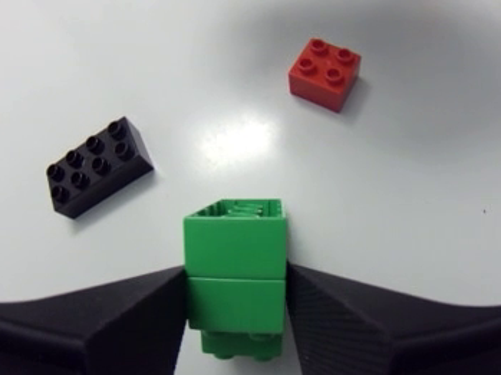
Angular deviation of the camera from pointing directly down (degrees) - 22°
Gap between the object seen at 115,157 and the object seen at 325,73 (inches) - 3 in
